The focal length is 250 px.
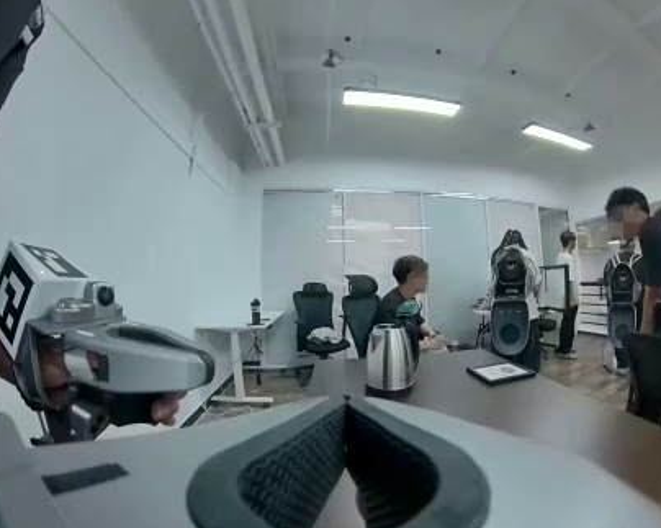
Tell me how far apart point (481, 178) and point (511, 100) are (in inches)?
49.96

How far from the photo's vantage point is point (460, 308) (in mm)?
3261

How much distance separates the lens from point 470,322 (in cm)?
324.2

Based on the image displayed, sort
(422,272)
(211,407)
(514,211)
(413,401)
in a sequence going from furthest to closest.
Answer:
(514,211), (211,407), (422,272), (413,401)

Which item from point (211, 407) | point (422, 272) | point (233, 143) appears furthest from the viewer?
point (233, 143)

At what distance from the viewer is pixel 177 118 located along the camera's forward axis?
170.9cm

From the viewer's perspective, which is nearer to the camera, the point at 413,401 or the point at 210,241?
the point at 413,401

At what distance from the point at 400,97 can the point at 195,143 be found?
1959mm

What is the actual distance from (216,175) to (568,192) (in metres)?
5.88

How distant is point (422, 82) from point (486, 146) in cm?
165.3

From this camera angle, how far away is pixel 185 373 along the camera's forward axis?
0.534ft

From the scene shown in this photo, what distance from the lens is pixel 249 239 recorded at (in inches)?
130.43

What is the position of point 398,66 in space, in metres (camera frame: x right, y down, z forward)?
(0.749, -2.335, 2.426)

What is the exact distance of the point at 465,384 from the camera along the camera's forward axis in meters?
0.69

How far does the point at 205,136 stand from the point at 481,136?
4.04 m

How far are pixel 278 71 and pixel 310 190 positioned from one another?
155.5cm

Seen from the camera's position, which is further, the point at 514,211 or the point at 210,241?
the point at 514,211

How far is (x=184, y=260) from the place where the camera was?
75.07 inches

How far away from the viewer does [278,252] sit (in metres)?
3.36

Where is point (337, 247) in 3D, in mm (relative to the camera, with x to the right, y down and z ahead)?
(98, -225, 3374)

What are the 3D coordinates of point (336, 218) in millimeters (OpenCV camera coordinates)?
(75, -634, 3401)

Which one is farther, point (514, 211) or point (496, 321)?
point (514, 211)

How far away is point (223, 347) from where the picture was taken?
2.48 meters
